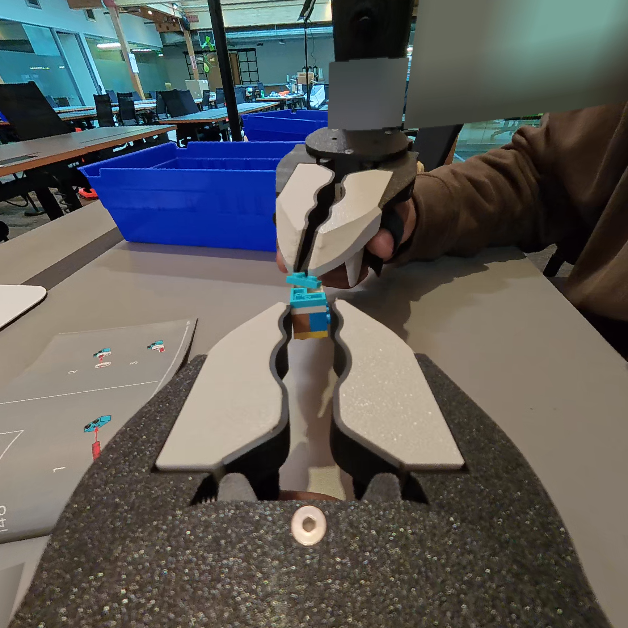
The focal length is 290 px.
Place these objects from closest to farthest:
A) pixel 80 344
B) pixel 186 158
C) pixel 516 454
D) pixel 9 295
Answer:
pixel 516 454 < pixel 80 344 < pixel 9 295 < pixel 186 158

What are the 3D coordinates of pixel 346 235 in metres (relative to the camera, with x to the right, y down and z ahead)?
(0.017, -0.040, 0.155)

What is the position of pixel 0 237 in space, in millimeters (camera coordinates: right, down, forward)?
(-1782, -426, 1668)

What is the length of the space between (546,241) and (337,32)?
0.35 meters

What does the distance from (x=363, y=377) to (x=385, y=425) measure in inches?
0.69

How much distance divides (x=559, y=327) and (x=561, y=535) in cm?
28.0

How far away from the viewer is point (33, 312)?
0.31m

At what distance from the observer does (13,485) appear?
0.14m

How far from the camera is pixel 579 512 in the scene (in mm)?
148

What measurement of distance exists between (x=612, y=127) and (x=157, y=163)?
0.59 m

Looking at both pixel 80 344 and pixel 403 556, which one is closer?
pixel 403 556

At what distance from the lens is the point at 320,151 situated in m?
0.20

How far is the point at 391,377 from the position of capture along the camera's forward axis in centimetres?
8.5

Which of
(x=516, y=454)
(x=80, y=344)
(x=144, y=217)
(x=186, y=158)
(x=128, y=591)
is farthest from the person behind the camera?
(x=186, y=158)

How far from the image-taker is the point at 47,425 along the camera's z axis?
166mm

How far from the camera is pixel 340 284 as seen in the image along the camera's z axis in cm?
25.7

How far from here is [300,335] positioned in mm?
132

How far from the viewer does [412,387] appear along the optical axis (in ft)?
0.27

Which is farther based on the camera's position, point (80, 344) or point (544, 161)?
point (544, 161)

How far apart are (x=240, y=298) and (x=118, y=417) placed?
17.1 cm

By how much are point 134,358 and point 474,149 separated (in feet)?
16.59

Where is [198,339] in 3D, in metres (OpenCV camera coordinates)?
(-0.105, 0.024, 0.265)
